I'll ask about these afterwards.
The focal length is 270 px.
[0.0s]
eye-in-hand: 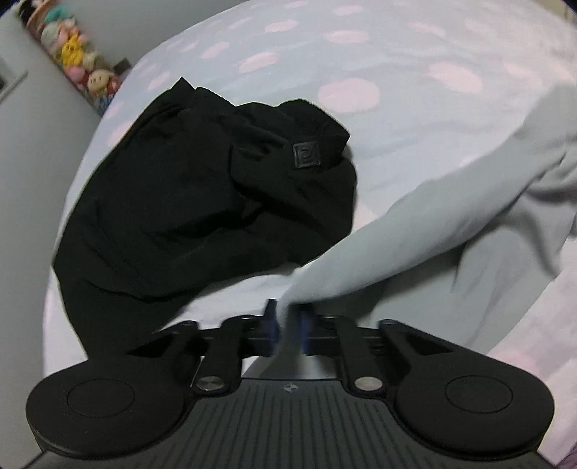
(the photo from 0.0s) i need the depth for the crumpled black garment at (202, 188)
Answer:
About 217 millimeters
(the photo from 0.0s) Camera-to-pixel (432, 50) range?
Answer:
About 291 millimeters
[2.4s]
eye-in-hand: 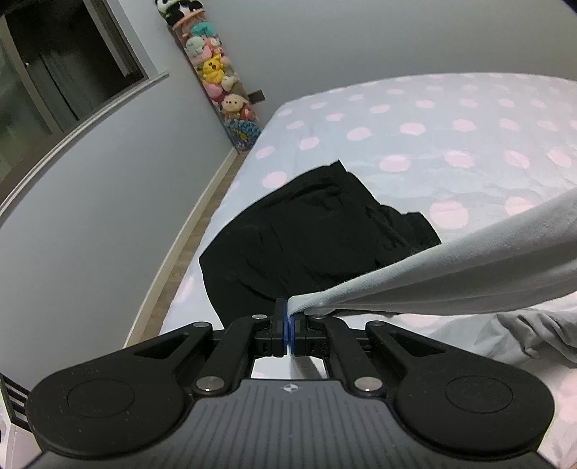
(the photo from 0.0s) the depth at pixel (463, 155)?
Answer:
About 205 millimeters
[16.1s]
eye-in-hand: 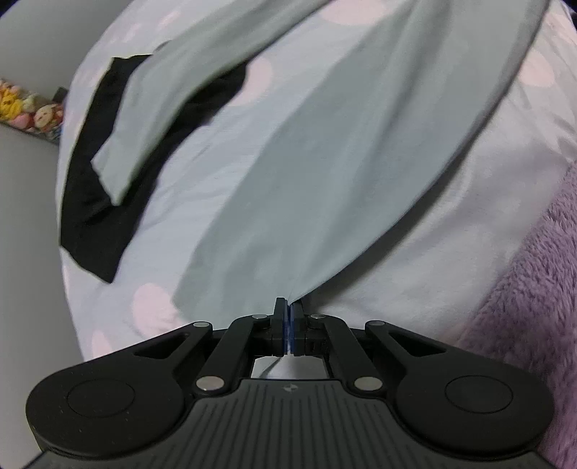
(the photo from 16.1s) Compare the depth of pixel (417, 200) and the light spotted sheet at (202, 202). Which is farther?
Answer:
The light spotted sheet at (202, 202)
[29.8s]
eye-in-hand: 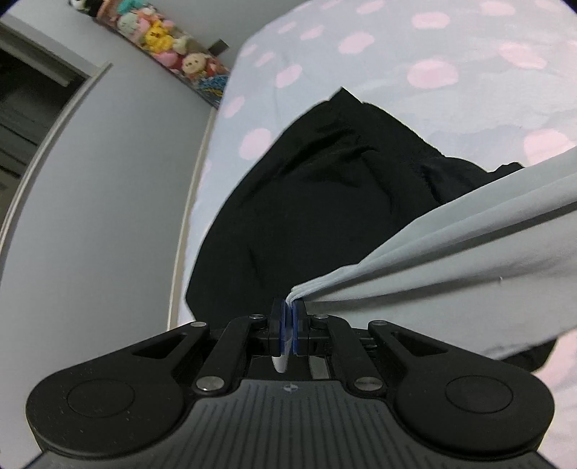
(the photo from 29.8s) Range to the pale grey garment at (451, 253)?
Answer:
About 176 millimeters
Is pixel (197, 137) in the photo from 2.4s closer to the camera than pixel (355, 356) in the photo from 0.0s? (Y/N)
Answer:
N
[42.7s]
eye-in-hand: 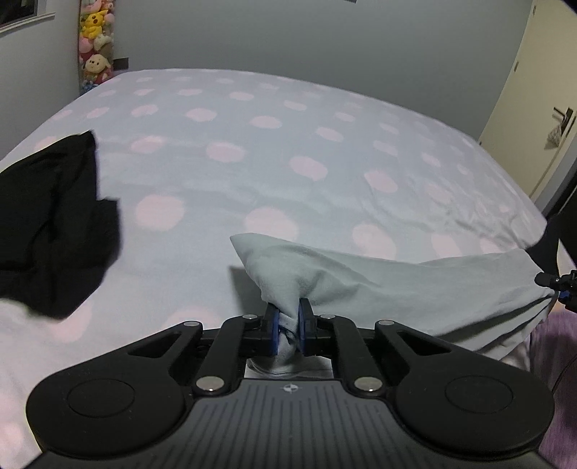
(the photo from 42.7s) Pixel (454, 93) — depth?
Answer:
About 1561 millimeters
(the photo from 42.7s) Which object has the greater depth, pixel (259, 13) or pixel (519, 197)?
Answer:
Pixel (259, 13)
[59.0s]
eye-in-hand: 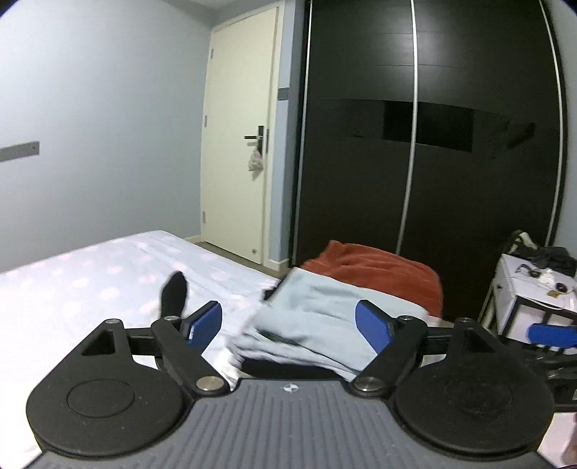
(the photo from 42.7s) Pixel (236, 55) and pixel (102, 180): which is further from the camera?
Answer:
Pixel (236, 55)
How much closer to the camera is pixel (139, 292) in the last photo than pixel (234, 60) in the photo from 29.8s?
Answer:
659 millimeters
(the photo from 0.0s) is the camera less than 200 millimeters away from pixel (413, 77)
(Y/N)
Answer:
N
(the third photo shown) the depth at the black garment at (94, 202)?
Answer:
About 307 millimeters
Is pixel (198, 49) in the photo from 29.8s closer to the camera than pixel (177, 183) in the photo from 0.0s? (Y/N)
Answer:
N
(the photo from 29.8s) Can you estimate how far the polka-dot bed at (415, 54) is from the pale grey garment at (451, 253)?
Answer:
About 312 millimeters
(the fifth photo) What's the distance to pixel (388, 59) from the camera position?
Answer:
About 1418 millimeters
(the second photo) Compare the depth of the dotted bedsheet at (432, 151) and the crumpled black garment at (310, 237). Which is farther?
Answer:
The dotted bedsheet
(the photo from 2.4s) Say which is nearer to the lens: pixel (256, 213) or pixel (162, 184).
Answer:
Pixel (256, 213)
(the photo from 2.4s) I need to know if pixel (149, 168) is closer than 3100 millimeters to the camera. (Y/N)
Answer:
Y
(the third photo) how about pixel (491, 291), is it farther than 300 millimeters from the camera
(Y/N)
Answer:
N
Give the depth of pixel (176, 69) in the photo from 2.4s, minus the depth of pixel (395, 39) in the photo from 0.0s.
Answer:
1059 millimeters
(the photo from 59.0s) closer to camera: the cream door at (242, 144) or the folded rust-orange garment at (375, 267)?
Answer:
The folded rust-orange garment
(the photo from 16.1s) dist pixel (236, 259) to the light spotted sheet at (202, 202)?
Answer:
About 67 millimeters
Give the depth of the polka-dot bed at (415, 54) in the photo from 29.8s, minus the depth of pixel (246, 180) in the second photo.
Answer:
-417 millimeters
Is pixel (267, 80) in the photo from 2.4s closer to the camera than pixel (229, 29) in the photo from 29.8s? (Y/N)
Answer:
N
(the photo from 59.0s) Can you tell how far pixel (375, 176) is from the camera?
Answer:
About 1572 millimeters
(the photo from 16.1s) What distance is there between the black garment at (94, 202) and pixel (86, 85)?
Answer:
About 503 millimeters
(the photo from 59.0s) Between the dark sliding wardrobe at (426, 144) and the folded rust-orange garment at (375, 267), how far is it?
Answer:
About 1137 millimeters
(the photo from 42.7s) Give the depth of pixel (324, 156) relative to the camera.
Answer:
About 508 millimeters
